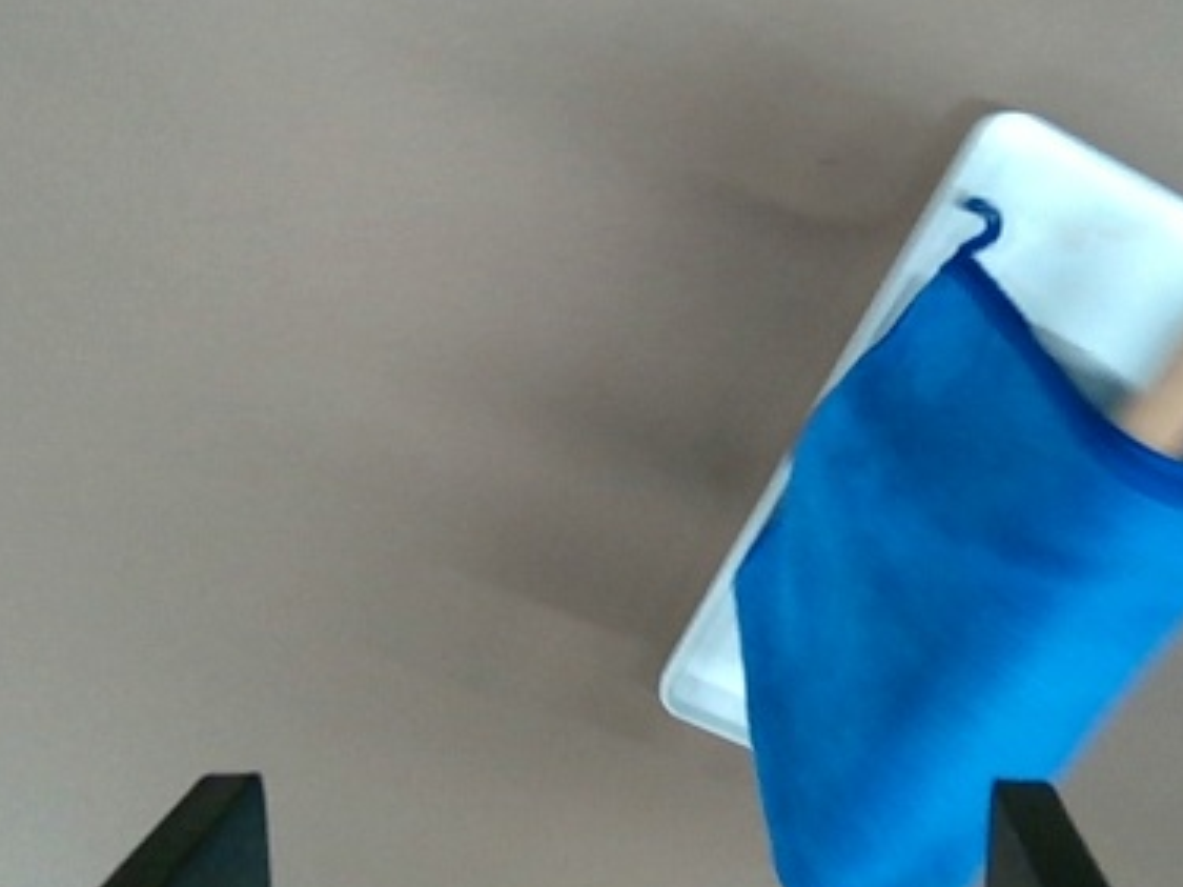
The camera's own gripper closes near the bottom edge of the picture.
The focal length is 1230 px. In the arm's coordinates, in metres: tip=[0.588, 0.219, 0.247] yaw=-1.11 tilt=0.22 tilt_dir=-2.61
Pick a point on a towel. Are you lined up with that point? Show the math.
Towel: at (976, 572)
Spot straight below the gripper: (658, 345)
Error right in the image ≈ 0.078 m
Error up in the image ≈ -0.024 m
Image right, in the arm's axes = (cos(yaw), sin(yaw)) = (cos(-1.11), sin(-1.11)) = (0.445, -0.896)
Image up, in the arm's axes = (-sin(yaw), cos(yaw)) = (0.896, 0.445)
Move = error right × image right + error up × image up = 0.078 × (0.445, -0.896) + (-0.024) × (0.896, 0.445) = (0.013, -0.081) m
New position = tip + move = (0.588, 0.219) + (0.013, -0.081) = (0.601, 0.138) m
Distance to move = √(0.013² + (-0.081)²) = 0.082 m
Lined up (within 0.02 m)? 0.082 ≥ 0.02, so no
